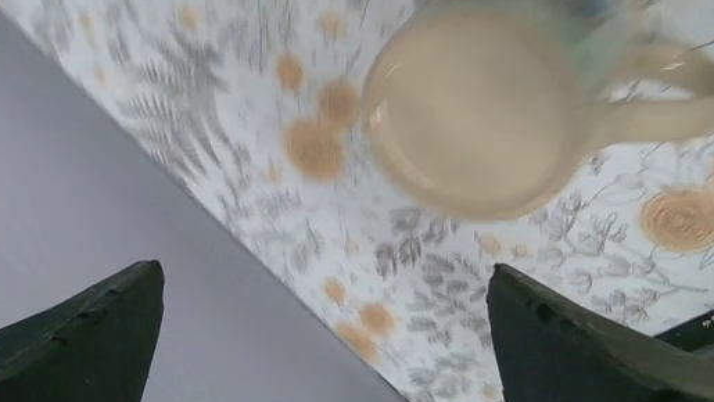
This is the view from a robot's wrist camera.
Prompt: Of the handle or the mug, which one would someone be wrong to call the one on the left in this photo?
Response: the handle

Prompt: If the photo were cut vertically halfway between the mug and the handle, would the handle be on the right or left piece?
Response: right

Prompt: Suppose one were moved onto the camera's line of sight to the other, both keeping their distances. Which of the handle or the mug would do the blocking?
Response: the mug

